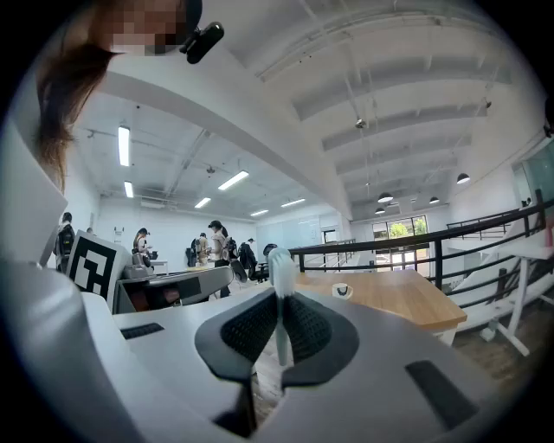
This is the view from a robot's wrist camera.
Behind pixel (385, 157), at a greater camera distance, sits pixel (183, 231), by 1.72 metres.
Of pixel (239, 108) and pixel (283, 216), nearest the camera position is pixel (239, 108).
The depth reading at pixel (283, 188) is 6.26 metres.
